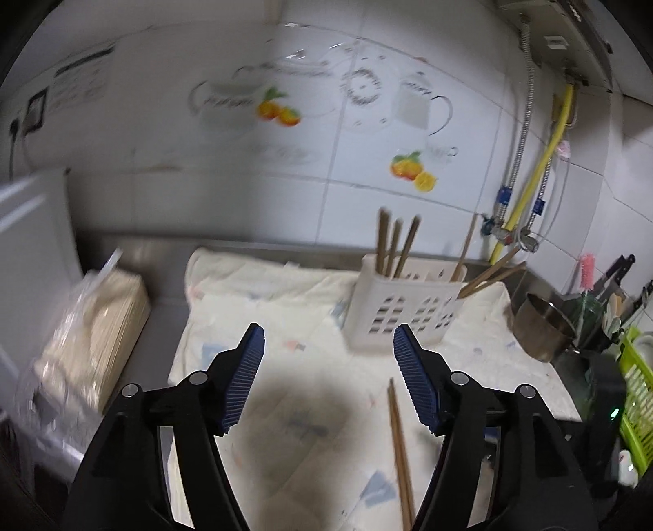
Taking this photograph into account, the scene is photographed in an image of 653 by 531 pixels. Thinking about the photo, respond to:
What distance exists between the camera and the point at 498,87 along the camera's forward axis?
33.0 centimetres

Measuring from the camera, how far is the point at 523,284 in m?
0.590

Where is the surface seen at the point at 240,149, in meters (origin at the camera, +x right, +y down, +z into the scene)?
(-0.129, -0.167, 0.324)

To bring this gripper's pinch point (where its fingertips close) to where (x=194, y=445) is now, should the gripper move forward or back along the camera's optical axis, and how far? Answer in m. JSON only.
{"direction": "back", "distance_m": 0.084}

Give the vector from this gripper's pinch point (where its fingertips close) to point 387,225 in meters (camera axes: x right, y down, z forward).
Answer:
(0.059, -0.074, 0.118)

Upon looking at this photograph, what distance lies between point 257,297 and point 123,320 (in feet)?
0.720

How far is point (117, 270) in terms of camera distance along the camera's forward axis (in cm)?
30.6

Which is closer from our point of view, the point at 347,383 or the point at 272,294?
the point at 347,383

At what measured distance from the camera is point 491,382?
1.105ft

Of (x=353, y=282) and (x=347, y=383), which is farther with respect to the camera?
(x=353, y=282)

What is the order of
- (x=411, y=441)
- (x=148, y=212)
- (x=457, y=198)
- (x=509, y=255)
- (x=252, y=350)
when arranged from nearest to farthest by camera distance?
1. (x=252, y=350)
2. (x=411, y=441)
3. (x=509, y=255)
4. (x=148, y=212)
5. (x=457, y=198)

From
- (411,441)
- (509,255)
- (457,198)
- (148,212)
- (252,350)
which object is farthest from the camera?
(457,198)

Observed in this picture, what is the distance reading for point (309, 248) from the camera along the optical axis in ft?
1.317

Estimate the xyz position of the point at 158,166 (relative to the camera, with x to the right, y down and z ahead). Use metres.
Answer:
(-0.263, -0.149, 0.301)

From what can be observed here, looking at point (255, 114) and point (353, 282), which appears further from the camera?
point (353, 282)

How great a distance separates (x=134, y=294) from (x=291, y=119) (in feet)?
1.146

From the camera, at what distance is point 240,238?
393 mm

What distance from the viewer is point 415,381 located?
0.084 meters

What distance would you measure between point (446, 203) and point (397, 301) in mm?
248

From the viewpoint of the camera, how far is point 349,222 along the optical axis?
0.422 meters

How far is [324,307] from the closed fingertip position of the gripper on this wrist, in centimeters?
30.0

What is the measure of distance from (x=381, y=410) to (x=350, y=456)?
3.18 inches

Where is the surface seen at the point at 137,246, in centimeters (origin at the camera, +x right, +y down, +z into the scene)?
(-31.5, -2.8, 32.6)

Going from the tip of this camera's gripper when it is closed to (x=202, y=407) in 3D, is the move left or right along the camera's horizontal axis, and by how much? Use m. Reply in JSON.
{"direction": "left", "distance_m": 0.040}

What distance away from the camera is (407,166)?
1.285ft

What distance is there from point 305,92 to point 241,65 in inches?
4.19

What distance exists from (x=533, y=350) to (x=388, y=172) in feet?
1.626
